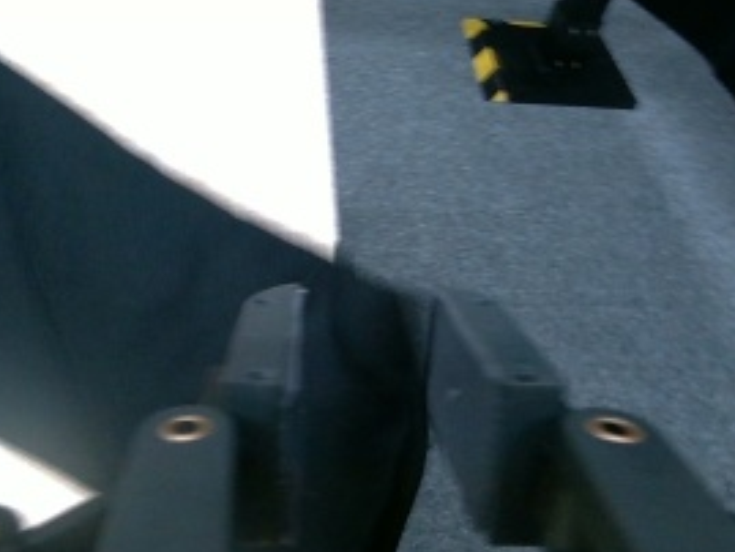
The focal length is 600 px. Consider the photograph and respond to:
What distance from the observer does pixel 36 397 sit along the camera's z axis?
0.507ft

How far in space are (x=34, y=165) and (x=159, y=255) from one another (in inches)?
2.59

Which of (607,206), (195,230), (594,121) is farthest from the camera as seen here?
(594,121)

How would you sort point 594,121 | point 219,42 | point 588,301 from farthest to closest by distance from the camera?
point 594,121, point 588,301, point 219,42

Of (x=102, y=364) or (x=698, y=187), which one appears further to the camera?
(x=698, y=187)

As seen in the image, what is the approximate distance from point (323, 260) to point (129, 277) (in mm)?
63

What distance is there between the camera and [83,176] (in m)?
0.21

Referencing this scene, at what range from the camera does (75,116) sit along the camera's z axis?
22.3cm

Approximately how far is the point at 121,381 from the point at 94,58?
0.16 meters

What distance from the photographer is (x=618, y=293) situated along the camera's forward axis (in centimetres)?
78.2

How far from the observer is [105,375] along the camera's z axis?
0.17 meters

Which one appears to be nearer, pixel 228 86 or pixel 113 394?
pixel 113 394

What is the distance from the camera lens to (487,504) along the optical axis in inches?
3.05

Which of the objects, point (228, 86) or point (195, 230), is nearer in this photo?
point (195, 230)

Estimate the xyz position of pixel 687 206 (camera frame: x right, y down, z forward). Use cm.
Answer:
(46.3, -10.1, 91.0)

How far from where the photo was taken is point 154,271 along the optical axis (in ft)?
0.61

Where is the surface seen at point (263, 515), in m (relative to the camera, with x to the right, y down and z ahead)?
(-0.014, 0.031, 0.076)

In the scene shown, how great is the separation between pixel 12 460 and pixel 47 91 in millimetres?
154

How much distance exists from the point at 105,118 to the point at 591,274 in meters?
0.69

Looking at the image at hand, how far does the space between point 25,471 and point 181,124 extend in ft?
0.47

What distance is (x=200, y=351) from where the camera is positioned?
178mm

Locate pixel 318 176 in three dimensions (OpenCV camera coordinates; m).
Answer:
(-0.019, -0.038, 0.226)

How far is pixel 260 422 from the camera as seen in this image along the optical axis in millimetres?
72
